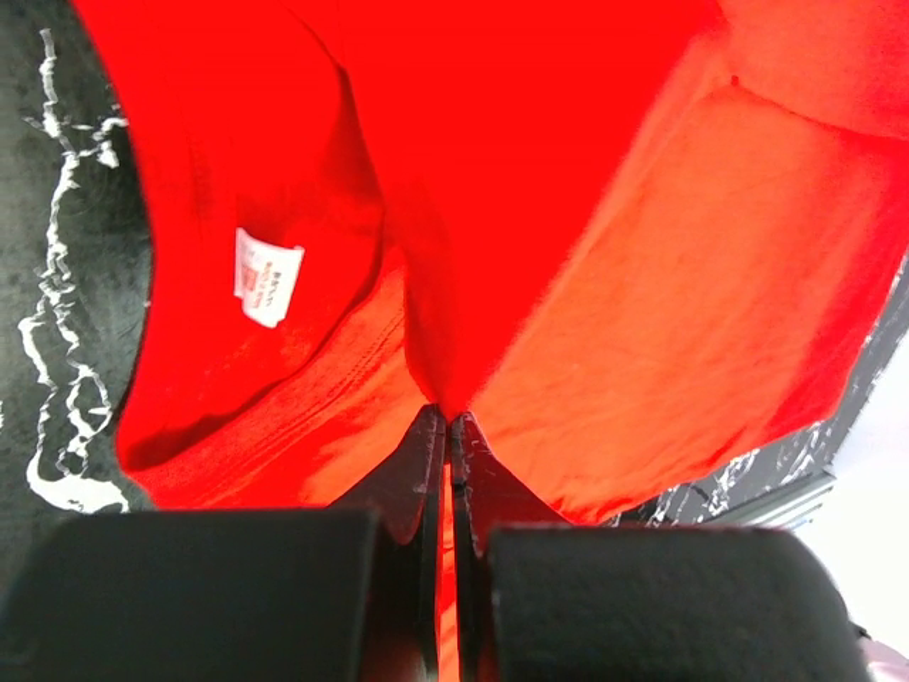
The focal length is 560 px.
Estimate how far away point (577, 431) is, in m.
0.348
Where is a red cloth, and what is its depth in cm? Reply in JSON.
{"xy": [619, 219], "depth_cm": 28.1}
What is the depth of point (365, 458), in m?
0.258
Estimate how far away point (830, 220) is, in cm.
40.6
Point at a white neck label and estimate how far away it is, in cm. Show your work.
Location: (266, 270)
Opposite edges: (235, 272), (292, 288)
Apparent size = √((292 - 235)² + (288 - 272)²) = 59 px
True size ≈ 2.0 cm
Distance from the camera = focal length · true size / apparent size = 560 · 2.0 / 59 = 19.0 cm
